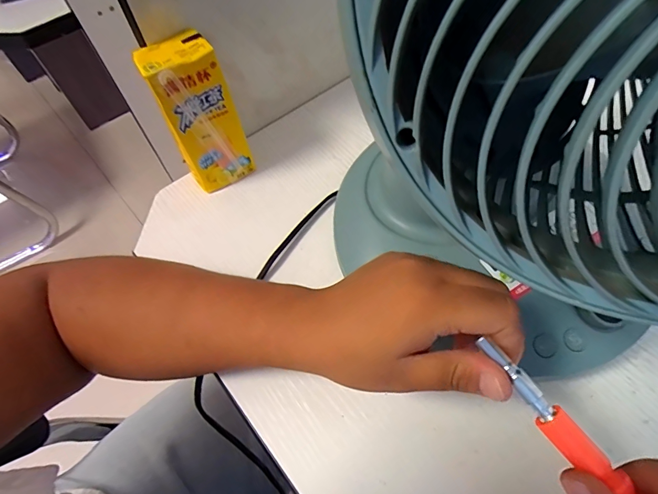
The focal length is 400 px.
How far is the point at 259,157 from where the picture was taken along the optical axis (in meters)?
0.463

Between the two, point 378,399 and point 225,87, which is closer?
point 378,399

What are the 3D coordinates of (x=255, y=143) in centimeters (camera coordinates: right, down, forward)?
(-8.2, -11.6, 44.4)

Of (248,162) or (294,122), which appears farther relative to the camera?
(294,122)

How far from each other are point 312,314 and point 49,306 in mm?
187

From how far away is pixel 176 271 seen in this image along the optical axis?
27.9 centimetres

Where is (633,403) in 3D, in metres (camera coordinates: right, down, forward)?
(0.204, 0.105, 0.265)

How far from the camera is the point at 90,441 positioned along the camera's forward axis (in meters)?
0.479

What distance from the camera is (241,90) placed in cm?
39.4

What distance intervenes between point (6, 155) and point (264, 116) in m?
1.561

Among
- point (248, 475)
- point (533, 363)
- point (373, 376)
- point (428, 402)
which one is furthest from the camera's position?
point (248, 475)

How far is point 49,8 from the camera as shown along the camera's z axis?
585 mm

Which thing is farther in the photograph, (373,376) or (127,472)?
(127,472)

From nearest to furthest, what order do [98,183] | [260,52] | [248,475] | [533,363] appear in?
[533,363], [260,52], [248,475], [98,183]

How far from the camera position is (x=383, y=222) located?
0.300m

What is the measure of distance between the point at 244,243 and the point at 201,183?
70 millimetres

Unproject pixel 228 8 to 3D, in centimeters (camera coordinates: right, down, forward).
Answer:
(-8.2, -19.4, 32.4)

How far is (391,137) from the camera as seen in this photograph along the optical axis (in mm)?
134

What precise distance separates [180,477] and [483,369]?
0.365 metres

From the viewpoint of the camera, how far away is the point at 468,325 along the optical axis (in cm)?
18.2

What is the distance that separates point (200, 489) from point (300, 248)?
0.917ft

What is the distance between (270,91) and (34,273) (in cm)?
26.1

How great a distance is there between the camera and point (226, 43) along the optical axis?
13.82 inches
